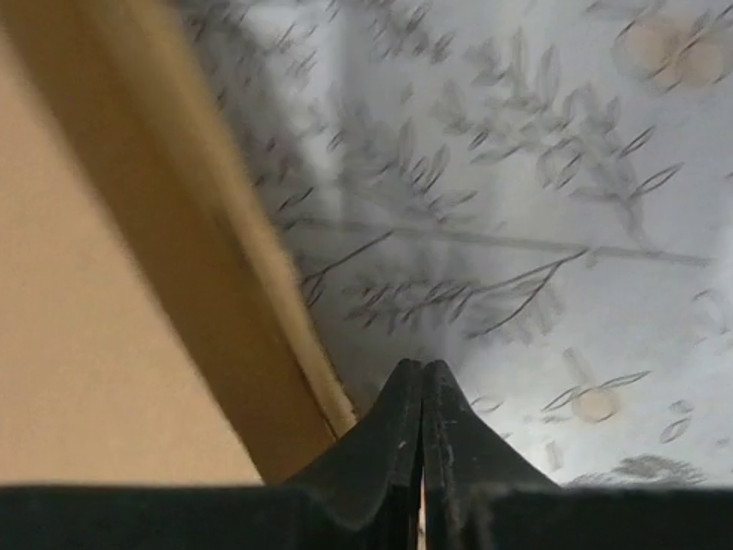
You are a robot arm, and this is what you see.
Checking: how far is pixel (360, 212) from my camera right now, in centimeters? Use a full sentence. In camera coordinates, pixel (360, 212) has a depth of 13.7 centimeters.
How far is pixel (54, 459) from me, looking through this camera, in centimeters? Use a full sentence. Seen from the camera, pixel (54, 459) lies at a depth of 14.8 centimeters.
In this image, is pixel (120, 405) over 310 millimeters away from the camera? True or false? false
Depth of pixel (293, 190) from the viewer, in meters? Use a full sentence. Looking through the camera, pixel (293, 190) is about 0.139 meters away.
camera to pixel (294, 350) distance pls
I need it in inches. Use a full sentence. The range from the camera to pixel (294, 350) is 5.9 inches.
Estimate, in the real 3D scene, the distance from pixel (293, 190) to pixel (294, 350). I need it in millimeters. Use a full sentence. A straight line from pixel (293, 190) to pixel (294, 350) would be 37 millimeters long.
